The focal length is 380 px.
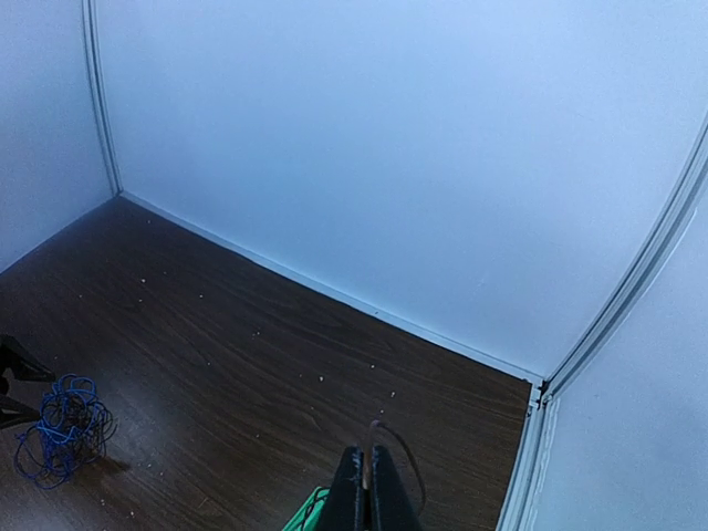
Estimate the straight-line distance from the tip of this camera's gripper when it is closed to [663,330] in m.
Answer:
0.417

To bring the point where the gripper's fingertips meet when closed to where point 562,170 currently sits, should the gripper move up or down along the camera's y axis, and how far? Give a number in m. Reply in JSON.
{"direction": "up", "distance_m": 0.172}

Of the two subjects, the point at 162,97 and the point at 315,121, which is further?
the point at 162,97

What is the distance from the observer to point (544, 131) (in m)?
0.405

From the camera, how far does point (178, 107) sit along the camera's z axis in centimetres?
65.9

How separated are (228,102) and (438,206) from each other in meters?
0.407

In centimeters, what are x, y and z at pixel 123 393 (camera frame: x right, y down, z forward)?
(-36.7, 20.2, 48.1)

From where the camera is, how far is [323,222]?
649 mm

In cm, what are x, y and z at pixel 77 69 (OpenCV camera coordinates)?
(-69.9, -48.2, 66.1)

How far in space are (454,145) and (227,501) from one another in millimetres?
553

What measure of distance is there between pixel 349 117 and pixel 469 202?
0.696 ft

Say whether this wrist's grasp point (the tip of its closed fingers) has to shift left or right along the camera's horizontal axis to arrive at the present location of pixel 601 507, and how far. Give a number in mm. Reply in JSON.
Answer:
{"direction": "right", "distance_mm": 252}

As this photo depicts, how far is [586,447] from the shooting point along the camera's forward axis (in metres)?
0.383

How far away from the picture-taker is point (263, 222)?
720 mm

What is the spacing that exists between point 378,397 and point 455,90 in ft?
1.473

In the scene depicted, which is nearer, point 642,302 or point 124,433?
point 642,302

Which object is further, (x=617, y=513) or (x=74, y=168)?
(x=74, y=168)

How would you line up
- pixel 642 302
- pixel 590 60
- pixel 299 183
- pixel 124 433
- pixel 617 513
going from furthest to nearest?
1. pixel 299 183
2. pixel 124 433
3. pixel 642 302
4. pixel 590 60
5. pixel 617 513

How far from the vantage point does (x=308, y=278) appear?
73.2 centimetres

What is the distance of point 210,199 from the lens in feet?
2.488

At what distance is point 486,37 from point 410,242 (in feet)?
1.077

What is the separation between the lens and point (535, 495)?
1.458ft

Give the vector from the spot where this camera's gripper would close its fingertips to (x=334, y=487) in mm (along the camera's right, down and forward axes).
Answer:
(-7, -6, -21)

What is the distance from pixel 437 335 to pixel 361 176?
0.309m

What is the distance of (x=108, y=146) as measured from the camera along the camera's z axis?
83.8 cm

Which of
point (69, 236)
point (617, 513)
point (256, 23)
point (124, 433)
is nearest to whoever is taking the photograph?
point (617, 513)

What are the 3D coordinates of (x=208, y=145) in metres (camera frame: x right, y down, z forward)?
(-0.298, -0.232, 0.676)
